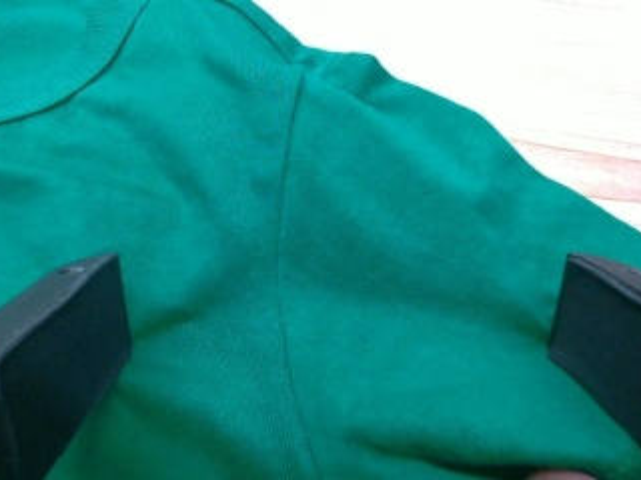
What's the depth to the spot at pixel x=559, y=225? Use a full sentence.
Judging by eye, the spot at pixel x=559, y=225 is 3.9 inches from the camera.

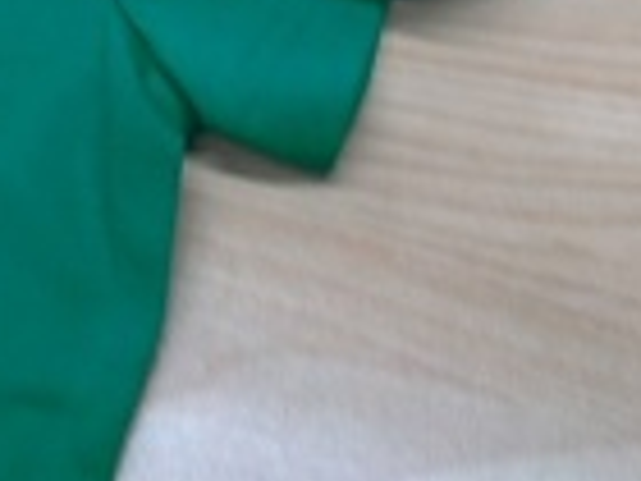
What's the depth to the spot at pixel x=48, y=460? Use a full sentence.
Judging by eye, the spot at pixel x=48, y=460 is 5.6 inches from the camera.

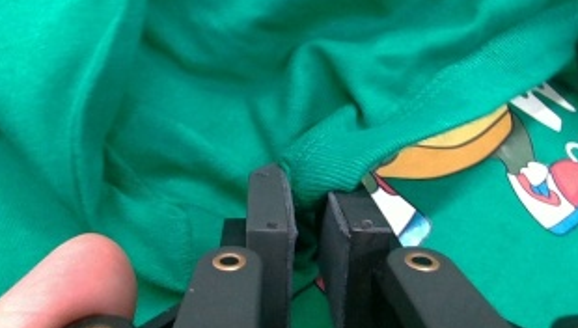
What's the depth to the spot at pixel x=19, y=105? Use a full sentence.
Judging by eye, the spot at pixel x=19, y=105 is 3.5 inches from the camera.

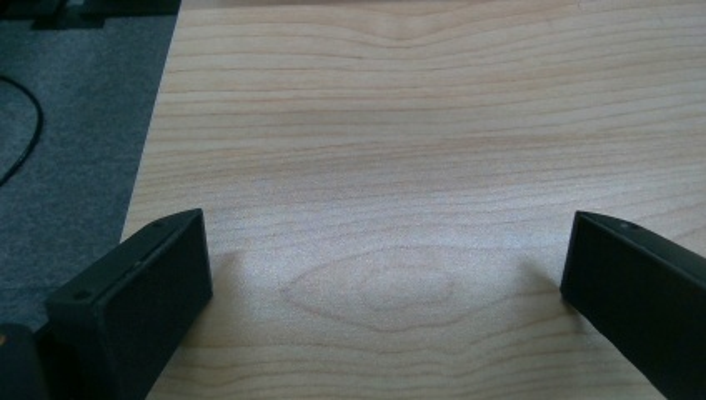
What's the depth to the spot at pixel x=503, y=15? Use a full sentence.
Judging by eye, the spot at pixel x=503, y=15 is 5.7 inches from the camera.

